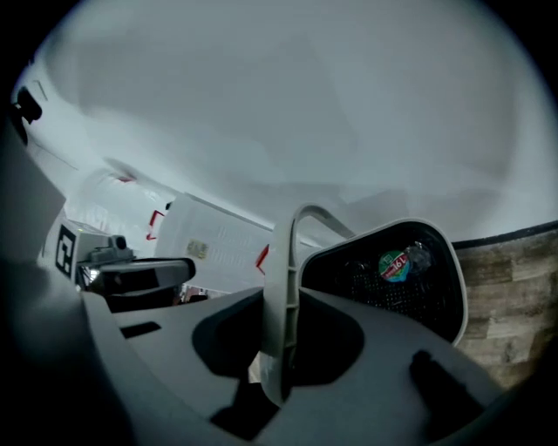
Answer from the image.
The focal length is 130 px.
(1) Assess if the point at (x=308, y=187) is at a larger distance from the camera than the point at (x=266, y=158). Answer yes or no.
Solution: yes
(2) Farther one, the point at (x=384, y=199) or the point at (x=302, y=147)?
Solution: the point at (x=384, y=199)
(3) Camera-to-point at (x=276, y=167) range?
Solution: 20.1 cm
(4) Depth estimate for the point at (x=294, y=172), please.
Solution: 20.1 cm
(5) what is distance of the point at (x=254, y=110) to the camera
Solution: 11.7 cm
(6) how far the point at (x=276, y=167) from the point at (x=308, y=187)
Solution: 6.8 cm
